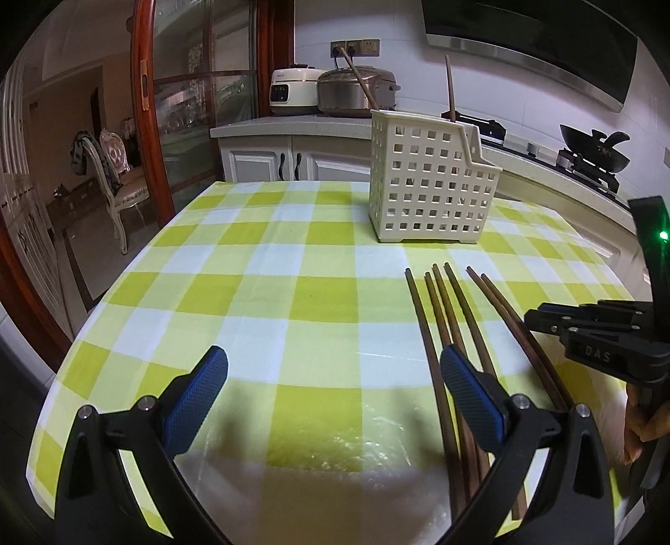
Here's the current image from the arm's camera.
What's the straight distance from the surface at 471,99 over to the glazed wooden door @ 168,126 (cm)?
approx 128.4 cm
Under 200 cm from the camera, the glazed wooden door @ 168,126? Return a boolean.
true
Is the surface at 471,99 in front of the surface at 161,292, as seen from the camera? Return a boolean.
false
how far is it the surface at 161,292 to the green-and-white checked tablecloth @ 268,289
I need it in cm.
Just about 12.1 cm.
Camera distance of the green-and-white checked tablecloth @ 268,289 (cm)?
Approximately 23.6 cm.
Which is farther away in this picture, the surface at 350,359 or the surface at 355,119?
That would be the surface at 355,119.
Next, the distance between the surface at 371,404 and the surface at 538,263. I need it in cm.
roughly 30.4 cm
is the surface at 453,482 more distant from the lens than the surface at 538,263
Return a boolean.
false
